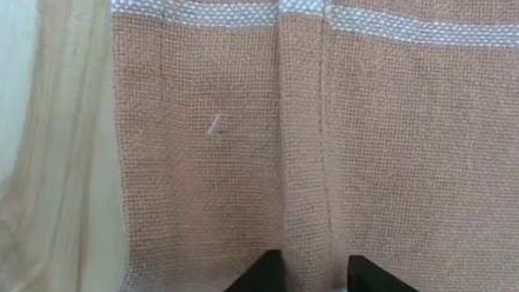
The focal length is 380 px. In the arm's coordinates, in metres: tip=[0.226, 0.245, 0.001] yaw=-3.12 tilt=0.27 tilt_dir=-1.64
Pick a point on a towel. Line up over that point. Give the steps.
Towel: pixel (317, 240)
Going straight down, the gripper lands at: (315, 266)
Gap right in the image ≈ 0.000 m
Gap up in the image ≈ 0.007 m
Image right, in the arm's axes = (cos(yaw), sin(yaw)) = (cos(-3.12), sin(-3.12)) = (-1.000, -0.022)
Image up, in the arm's axes = (-sin(yaw), cos(yaw)) = (0.022, -1.000)
Move = gap right * image right + gap up * image up = 0.000 * (-1.000, -0.022) + 0.007 * (0.022, -1.000) = (0.000, -0.007) m
Goal = tip + move = (0.226, 0.245) + (0.000, -0.007) = (0.226, 0.238) m
Length of the move = sqrt(0.000^2 + (-0.007)^2) = 0.007 m
Already lined up (within 0.02 m)? 0.007 < 0.02, so yes
